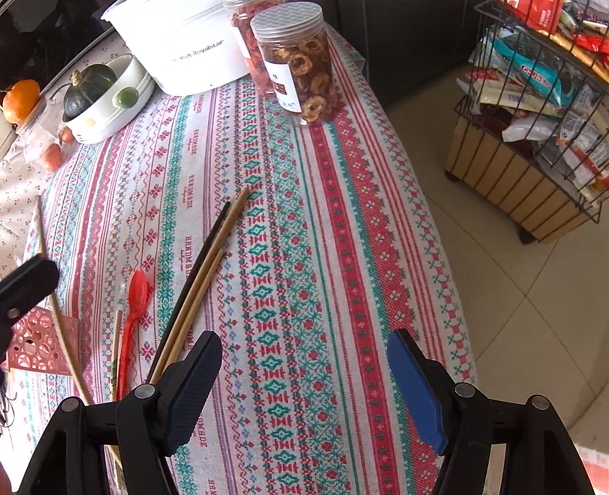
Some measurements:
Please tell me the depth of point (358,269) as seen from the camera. 203 mm
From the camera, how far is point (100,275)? 255 mm
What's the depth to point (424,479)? 138 mm
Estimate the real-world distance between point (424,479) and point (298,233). 216 mm
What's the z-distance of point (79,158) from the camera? 348 mm
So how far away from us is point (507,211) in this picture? 467 mm
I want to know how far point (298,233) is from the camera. 225 mm
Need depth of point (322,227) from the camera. 223 mm
